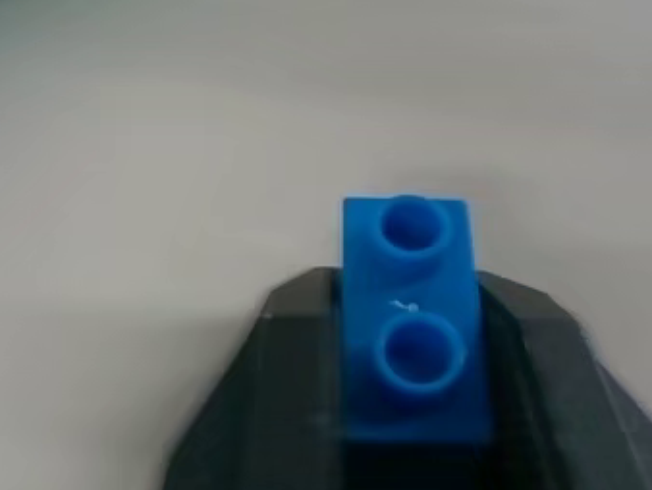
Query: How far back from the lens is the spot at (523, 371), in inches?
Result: approx. 2.8in
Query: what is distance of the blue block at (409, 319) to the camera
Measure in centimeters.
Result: approx. 7.8cm
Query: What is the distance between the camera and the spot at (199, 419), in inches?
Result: approx. 2.7in
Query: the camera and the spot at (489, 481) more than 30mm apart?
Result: yes
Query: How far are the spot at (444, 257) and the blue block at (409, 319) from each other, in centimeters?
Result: approx. 1.1cm
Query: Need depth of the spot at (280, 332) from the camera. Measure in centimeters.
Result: approx. 7.7cm
